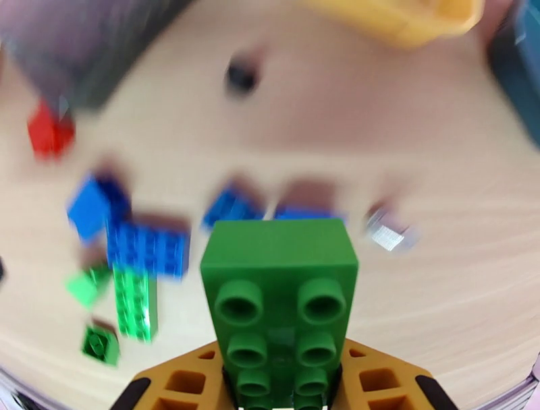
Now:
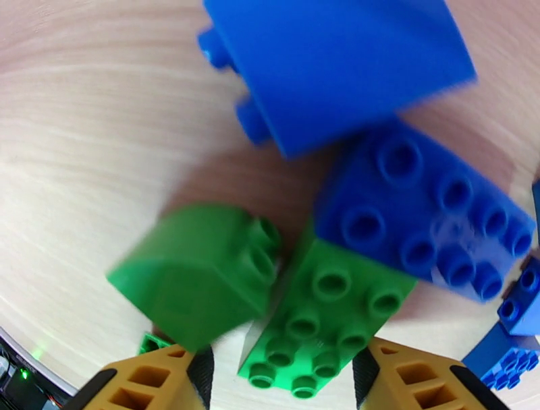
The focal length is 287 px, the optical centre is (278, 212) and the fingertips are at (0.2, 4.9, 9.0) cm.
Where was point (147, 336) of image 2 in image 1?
[89, 327]
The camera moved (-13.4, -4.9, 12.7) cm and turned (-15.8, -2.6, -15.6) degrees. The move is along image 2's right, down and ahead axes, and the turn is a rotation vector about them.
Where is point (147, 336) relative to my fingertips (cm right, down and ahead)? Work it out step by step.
Same point in image 1: (89, 327)
Lens distortion: too large to triangulate
Estimated depth ≈ 9.9 cm
Right of the camera ≈ -5.4 cm
Down from the camera ≈ 5.1 cm
Offset = (right, down, depth) − fingertips = (-5.4, 5.1, 9.9) − (0.2, 4.9, 9.0) = (-5.6, 0.2, 0.9) cm
Would the fingertips close on that exact spot? no
